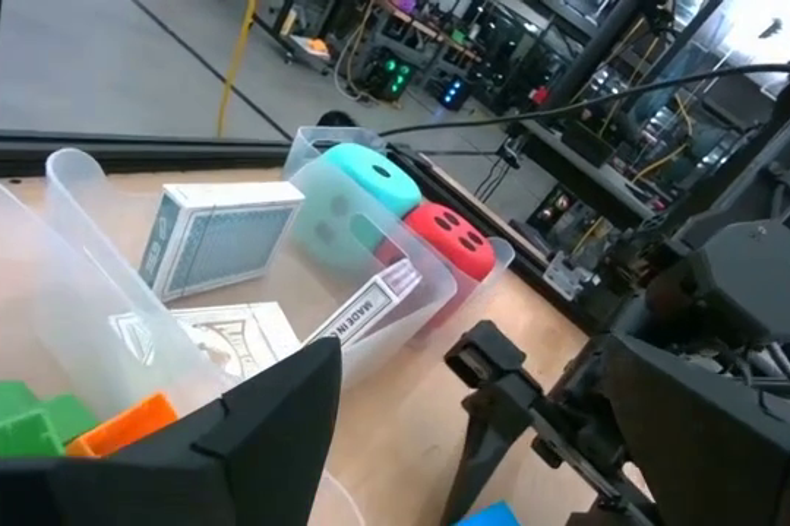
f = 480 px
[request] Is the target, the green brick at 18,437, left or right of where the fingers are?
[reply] Hmm, left.
